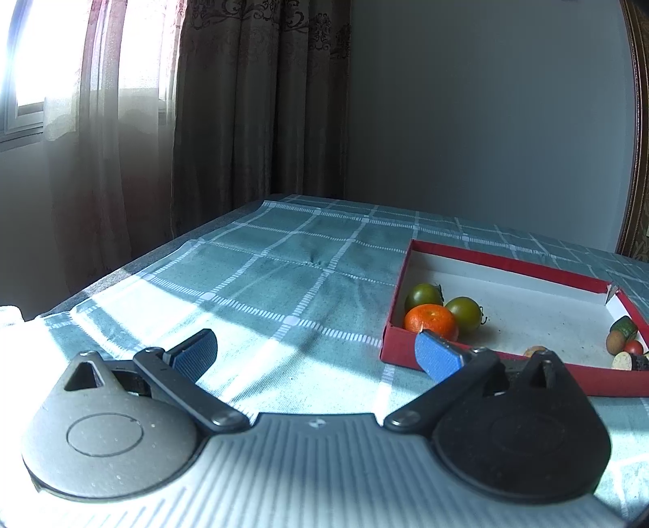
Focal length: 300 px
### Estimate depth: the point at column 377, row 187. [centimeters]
129.3

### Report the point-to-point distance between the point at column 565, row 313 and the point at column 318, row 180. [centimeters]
106.4

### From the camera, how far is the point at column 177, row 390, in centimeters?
7.3

